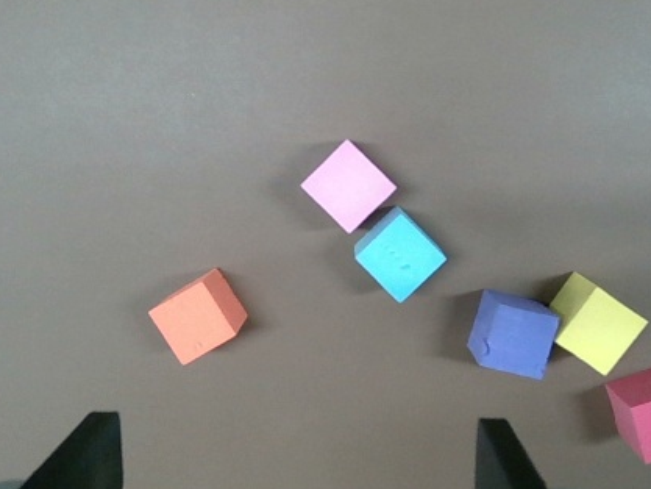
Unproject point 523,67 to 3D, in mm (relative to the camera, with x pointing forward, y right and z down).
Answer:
(573, 191, -170)

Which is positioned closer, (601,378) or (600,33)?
(600,33)

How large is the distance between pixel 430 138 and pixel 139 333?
0.355 meters

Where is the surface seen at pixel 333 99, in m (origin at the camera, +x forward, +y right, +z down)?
(0.583, 0.008, -0.141)

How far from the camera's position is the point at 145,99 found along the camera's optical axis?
58.8 centimetres

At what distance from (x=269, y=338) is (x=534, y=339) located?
0.853 ft

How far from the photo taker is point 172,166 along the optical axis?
0.599 metres

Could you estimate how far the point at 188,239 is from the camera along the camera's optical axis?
611mm

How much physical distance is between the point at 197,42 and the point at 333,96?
0.140m

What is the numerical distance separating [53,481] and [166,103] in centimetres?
51.5

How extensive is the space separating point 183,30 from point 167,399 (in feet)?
1.227

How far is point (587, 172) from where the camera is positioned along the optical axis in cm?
58.8

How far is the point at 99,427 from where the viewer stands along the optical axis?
0.466 feet

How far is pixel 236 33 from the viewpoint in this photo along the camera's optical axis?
57.5cm

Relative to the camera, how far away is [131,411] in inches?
25.41

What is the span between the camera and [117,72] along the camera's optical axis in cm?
58.5

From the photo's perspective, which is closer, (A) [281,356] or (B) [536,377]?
(B) [536,377]

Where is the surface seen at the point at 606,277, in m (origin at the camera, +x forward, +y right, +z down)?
(0.606, 0.284, 0.033)

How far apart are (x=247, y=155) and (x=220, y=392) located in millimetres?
248

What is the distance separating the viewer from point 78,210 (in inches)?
24.01
